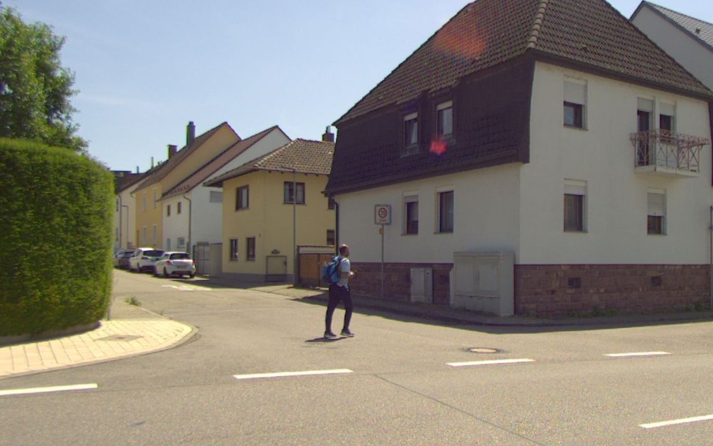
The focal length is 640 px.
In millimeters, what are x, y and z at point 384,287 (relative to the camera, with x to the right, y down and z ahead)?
(1013, 2204, 22595)

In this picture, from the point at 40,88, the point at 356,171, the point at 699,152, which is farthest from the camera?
the point at 356,171

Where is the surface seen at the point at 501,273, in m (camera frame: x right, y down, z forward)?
(3.87, 1.30, 16.79)

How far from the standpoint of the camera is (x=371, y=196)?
2358 centimetres

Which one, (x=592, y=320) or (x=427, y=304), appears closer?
(x=592, y=320)

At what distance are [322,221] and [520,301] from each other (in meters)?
18.8

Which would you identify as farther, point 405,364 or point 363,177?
point 363,177

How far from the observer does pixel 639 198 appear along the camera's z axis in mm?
19386

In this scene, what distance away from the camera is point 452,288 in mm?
18302

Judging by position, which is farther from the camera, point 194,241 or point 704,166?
point 194,241

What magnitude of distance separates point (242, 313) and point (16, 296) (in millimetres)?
7485

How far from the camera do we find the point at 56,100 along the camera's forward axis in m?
18.1

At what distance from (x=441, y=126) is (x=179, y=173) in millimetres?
36057

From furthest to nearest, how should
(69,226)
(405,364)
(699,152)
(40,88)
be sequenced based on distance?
(699,152), (40,88), (69,226), (405,364)

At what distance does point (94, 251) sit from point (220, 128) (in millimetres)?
43687

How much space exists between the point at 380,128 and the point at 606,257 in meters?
9.12

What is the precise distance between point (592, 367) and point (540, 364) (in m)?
0.69

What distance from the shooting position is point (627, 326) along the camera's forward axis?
1480cm

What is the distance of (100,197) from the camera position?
12.5 meters

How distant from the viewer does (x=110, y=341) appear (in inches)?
409

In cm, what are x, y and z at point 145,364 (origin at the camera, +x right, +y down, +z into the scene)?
(-264, 172, 831)

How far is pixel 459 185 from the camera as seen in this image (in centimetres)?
1912

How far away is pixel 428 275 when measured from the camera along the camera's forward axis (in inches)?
799
